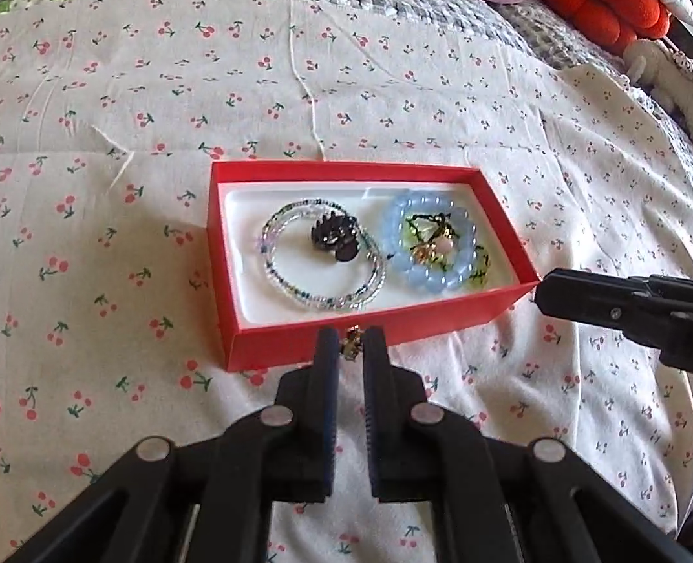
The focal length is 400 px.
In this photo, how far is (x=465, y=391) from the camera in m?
0.24

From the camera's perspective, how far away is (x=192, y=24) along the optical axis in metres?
0.28

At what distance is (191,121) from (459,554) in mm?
283

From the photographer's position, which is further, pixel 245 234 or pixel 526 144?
pixel 526 144

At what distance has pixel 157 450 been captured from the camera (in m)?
0.07

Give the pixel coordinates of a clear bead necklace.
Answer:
[322,261]

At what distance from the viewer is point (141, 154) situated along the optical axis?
227 millimetres

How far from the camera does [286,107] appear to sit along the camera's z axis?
0.28 m

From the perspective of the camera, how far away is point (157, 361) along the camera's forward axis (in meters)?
0.18

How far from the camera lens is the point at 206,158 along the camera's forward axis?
0.809ft

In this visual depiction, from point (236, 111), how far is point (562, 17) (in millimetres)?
887

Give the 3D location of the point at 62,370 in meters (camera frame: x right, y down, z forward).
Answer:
(-0.141, 0.049, 0.159)

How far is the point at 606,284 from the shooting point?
0.460ft

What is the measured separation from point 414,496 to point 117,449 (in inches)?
5.94

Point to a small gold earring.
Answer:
(350, 340)

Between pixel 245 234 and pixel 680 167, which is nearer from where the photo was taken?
pixel 245 234

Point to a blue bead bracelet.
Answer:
[432, 251]

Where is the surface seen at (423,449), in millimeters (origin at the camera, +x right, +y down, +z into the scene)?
(16, 35, 76)

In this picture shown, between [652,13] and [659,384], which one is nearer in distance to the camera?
[659,384]

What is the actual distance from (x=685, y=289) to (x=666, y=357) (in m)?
0.07
